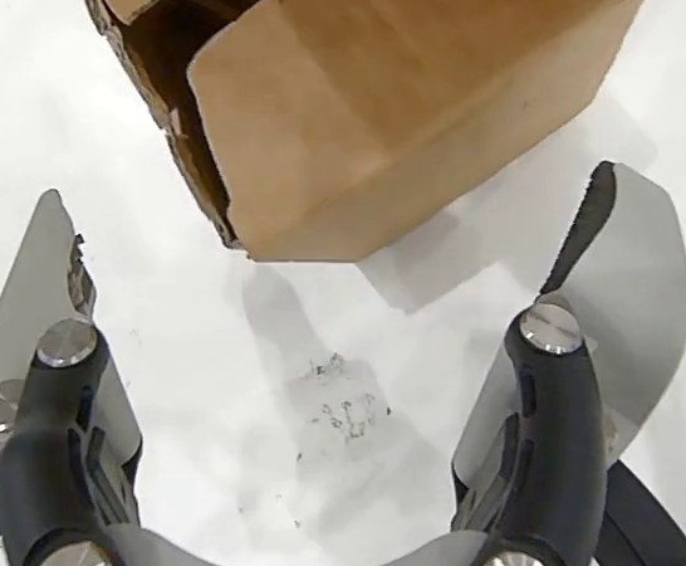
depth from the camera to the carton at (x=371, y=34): 10 cm
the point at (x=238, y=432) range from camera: 19 cm
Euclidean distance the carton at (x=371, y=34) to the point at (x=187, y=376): 13 cm
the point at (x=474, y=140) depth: 11 cm
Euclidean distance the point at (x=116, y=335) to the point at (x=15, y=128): 9 cm
